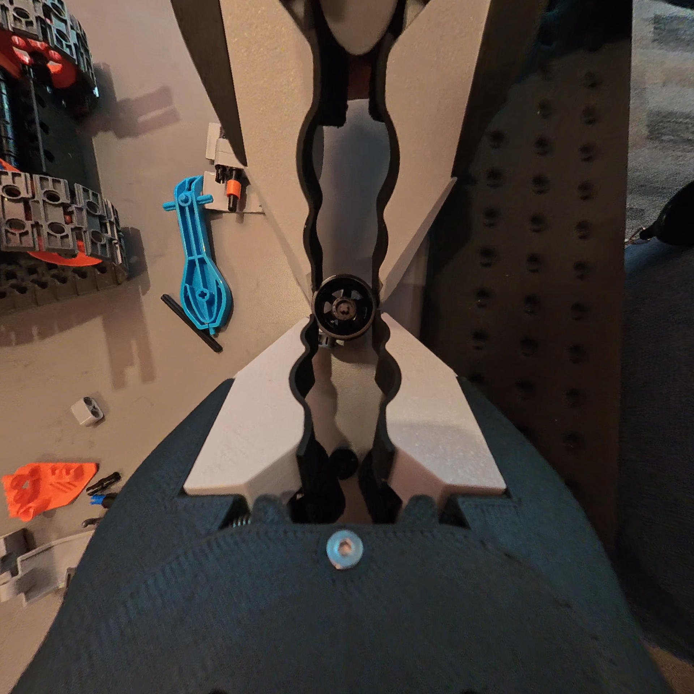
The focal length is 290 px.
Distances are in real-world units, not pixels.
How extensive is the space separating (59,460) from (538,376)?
26.2cm

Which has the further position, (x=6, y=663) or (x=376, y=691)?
(x=6, y=663)

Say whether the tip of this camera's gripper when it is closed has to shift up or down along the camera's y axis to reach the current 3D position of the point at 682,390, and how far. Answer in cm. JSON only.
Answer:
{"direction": "down", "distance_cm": 3.4}

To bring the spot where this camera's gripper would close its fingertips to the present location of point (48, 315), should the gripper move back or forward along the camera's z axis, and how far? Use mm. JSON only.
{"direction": "forward", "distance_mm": 23}

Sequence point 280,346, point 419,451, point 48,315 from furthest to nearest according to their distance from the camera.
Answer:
point 48,315 → point 280,346 → point 419,451

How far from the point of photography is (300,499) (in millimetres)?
158

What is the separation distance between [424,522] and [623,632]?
3.1 centimetres

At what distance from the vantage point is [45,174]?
14.7cm

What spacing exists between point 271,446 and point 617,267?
184 mm

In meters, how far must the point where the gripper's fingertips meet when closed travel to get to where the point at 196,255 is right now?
0.093

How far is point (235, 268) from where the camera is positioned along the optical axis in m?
0.174

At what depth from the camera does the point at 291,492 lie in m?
0.074

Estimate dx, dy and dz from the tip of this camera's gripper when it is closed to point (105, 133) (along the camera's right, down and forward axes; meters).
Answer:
(-0.154, -0.120, 0.034)

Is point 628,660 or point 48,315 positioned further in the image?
point 48,315

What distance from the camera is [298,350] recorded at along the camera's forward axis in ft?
0.346

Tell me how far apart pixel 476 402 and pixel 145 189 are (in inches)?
8.70

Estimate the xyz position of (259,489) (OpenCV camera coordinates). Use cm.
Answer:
(-1.9, 3.1, 6.4)

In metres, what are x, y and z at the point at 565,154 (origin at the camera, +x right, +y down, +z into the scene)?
(0.115, -0.101, 0.154)

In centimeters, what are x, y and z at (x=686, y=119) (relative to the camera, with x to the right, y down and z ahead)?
(152.6, -102.2, 130.9)

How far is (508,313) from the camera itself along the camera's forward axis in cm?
14.6

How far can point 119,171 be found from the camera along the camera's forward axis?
0.183 metres

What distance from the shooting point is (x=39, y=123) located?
0.486ft

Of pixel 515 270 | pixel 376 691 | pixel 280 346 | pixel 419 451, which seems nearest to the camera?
pixel 376 691

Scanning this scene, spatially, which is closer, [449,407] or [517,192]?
[449,407]

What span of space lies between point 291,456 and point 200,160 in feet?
0.650

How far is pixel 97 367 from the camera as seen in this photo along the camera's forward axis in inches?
6.70

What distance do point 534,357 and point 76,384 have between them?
251mm
